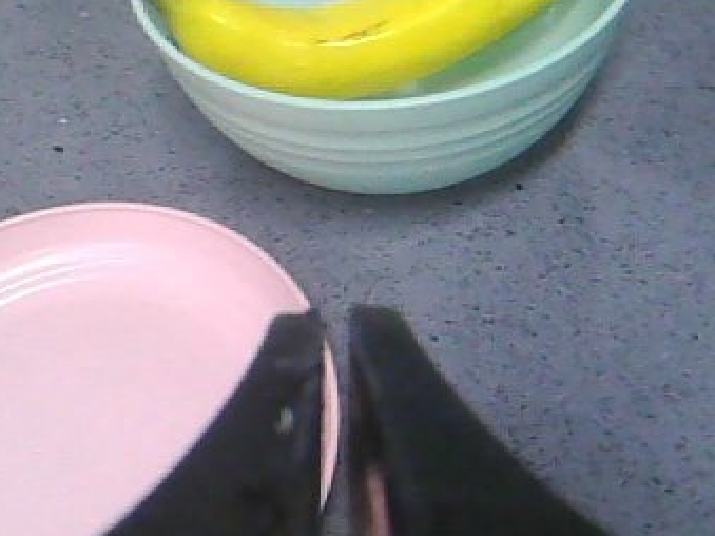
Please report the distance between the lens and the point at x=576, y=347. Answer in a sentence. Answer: Along the camera's viewing axis, the point at x=576, y=347 is 0.388m out.
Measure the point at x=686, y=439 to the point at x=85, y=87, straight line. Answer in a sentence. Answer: The straight-line distance between the point at x=686, y=439 and the point at x=85, y=87 is 0.304m.
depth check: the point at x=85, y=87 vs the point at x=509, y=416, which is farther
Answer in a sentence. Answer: For the point at x=85, y=87 versus the point at x=509, y=416, the deeper object is the point at x=85, y=87.
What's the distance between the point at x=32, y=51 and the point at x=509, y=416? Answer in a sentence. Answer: The distance from the point at x=32, y=51 to the point at x=509, y=416 is 0.296m.
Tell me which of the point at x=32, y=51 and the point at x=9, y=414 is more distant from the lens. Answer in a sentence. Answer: Comparing the point at x=32, y=51 with the point at x=9, y=414, the object at greater depth is the point at x=32, y=51.
